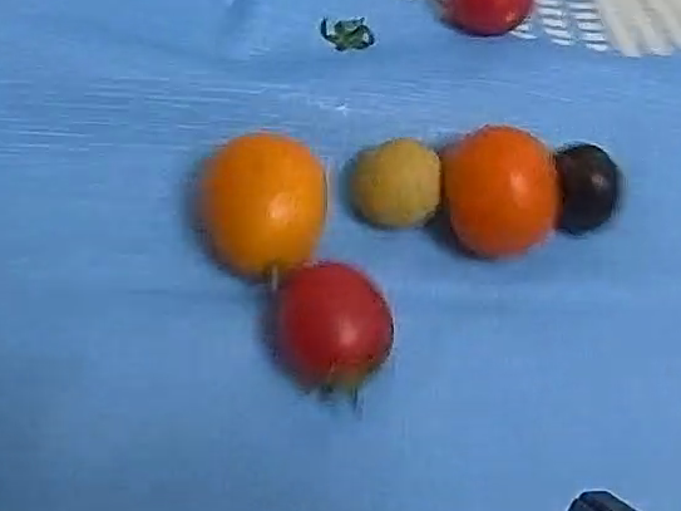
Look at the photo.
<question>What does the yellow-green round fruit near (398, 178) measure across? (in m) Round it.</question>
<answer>0.03 m wide.</answer>
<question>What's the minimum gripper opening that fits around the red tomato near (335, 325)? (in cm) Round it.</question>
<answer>Approximately 3 cm.</answer>
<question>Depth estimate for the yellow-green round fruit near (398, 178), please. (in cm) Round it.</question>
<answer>The yellow-green round fruit near (398, 178) sits about 27 cm away.</answer>
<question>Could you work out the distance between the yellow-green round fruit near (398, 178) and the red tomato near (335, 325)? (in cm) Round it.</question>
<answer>The distance is about 6 cm.</answer>
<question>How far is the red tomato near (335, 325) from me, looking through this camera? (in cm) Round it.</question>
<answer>Maybe 24 cm.</answer>
